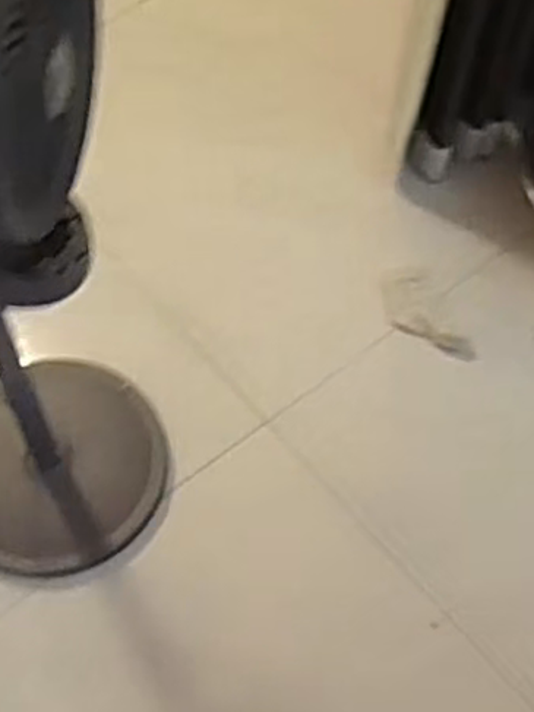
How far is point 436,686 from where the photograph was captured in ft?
4.257

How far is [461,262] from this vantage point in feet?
5.069

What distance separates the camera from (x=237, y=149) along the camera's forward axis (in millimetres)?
1657

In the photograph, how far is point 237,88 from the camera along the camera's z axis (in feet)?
5.620

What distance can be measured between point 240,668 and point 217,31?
107.5 cm

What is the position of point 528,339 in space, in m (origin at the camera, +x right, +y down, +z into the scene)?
(0.372, -0.017, 1.501)

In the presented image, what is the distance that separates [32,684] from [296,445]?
487 mm

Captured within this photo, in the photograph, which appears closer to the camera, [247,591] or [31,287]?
[31,287]

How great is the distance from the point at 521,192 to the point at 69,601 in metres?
0.888

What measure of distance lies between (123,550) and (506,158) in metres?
0.815

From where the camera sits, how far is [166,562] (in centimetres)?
133.7

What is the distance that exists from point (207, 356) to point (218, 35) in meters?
0.615

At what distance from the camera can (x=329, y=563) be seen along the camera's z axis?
1.354 m

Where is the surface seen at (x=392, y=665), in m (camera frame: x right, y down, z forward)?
(0.166, 0.411, 1.311)

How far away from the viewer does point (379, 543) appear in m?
1.361

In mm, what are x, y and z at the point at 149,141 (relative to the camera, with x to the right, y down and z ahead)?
(-187, -331, 1645)

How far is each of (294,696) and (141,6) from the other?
1207 mm

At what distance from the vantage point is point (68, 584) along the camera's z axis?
4.297 ft

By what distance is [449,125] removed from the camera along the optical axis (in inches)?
60.71
